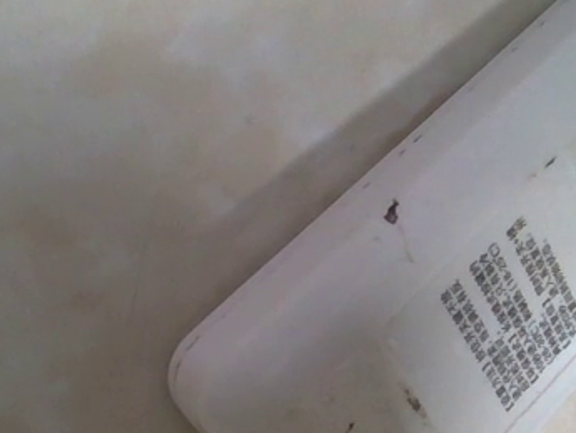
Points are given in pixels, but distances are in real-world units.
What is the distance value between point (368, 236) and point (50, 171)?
0.043 m

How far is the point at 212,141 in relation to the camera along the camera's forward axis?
3.81 inches

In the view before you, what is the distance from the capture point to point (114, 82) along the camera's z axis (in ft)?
0.293

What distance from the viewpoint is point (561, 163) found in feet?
0.345

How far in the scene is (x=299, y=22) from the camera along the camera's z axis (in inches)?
4.01

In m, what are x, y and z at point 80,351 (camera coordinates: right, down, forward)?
(-0.029, 0.019, 0.090)

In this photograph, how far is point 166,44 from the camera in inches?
3.64

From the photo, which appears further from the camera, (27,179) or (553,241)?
(553,241)

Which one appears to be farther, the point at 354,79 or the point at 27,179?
the point at 354,79

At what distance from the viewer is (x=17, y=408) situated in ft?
0.281

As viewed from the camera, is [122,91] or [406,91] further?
[406,91]

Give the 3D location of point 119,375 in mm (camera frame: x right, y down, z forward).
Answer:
(-25, 23, 92)

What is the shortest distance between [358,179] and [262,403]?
1.61 inches

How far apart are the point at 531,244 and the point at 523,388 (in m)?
0.023

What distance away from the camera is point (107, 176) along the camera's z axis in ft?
0.294

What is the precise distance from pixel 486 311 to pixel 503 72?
3.8cm

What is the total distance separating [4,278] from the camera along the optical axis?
0.084 m

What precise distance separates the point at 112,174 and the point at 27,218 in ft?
0.043

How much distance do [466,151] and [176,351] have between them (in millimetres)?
51

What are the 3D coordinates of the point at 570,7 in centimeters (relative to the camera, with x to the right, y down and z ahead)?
(4.6, -3.4, 11.7)

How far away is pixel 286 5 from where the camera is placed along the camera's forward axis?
0.101m
